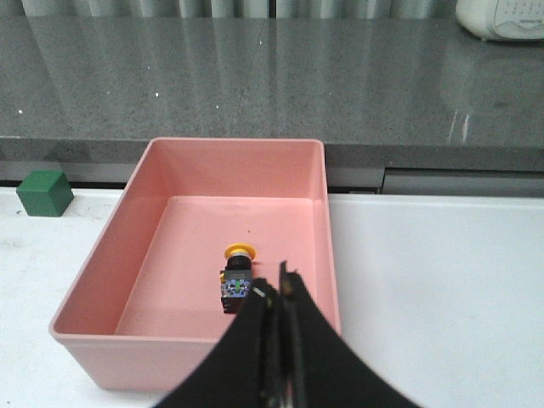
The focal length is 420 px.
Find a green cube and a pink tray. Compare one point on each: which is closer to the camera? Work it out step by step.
Green cube: at (44, 193), depth ≈ 58.2 cm
Pink tray: at (140, 318), depth ≈ 46.6 cm
Comparison: 46.6 < 58.2
Closer to the camera: pink tray
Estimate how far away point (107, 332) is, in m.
0.436
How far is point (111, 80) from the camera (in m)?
0.764
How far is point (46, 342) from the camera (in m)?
0.448
